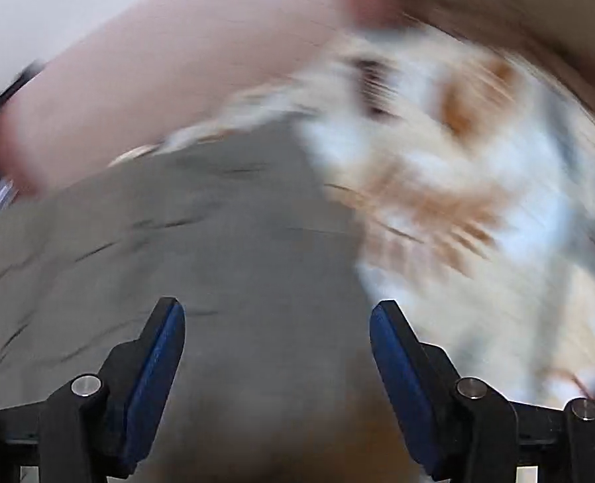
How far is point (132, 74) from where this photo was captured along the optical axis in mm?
588

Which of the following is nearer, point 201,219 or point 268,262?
point 268,262

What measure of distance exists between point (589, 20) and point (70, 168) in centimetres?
78.9

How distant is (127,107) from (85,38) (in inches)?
10.46

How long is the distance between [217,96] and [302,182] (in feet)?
1.36

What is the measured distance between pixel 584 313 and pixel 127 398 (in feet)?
0.82

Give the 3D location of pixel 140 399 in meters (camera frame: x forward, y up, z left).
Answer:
(0.076, -0.033, 0.032)

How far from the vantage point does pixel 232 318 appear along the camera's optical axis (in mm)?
220

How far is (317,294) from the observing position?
0.21 m

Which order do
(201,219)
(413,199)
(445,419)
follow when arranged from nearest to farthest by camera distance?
(445,419) → (201,219) → (413,199)

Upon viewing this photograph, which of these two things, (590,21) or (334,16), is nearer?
(590,21)

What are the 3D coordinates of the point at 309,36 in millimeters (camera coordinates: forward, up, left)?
(600, 329, -22)

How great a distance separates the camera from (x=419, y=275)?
0.29 meters

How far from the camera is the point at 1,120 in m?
0.64

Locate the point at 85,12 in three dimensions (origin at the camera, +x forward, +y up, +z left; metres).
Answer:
(0.719, 0.504, 0.475)

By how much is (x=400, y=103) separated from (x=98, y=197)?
0.34 m

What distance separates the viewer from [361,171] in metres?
0.39

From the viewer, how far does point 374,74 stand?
0.50 meters

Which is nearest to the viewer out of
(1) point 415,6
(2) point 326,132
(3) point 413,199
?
(3) point 413,199

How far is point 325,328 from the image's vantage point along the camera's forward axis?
0.20 metres

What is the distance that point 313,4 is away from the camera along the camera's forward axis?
0.58 m

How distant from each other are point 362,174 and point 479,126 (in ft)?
0.43

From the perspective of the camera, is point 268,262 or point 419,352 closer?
point 419,352
